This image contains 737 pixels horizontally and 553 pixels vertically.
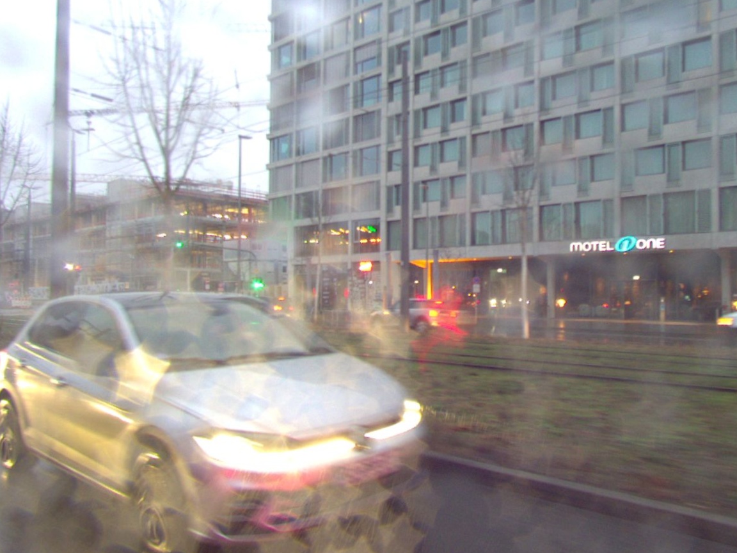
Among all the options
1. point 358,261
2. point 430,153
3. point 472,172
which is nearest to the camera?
point 472,172

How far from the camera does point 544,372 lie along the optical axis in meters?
10.3

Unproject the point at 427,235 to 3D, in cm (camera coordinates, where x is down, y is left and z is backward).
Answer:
(-312, -466, -4905)

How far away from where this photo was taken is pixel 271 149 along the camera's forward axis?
68102 millimetres

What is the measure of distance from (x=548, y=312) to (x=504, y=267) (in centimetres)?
507

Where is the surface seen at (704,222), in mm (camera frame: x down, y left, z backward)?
(-2957, -18817, -34157)

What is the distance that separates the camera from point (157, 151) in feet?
37.6

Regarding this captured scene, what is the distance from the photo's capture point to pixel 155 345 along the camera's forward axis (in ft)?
21.5

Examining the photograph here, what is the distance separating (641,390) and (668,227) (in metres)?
31.2

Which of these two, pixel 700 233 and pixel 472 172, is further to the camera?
pixel 472 172

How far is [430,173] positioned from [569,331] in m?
19.6

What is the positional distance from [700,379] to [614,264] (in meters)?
33.1

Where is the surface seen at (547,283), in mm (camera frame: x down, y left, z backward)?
(496, -12464, -43222)

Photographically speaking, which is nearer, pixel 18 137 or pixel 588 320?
pixel 18 137

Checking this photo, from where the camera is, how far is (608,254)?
38.2 m

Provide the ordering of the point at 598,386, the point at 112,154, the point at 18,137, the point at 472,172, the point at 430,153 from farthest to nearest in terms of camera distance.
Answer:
the point at 430,153 → the point at 472,172 → the point at 18,137 → the point at 112,154 → the point at 598,386

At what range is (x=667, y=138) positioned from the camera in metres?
35.8

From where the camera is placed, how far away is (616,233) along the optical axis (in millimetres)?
37828

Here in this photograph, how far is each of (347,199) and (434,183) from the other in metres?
12.1

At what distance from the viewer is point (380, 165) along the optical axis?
5285 centimetres

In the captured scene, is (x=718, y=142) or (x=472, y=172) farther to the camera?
(x=472, y=172)

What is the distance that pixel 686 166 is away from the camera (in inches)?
1387

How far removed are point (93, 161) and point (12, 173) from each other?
393 inches
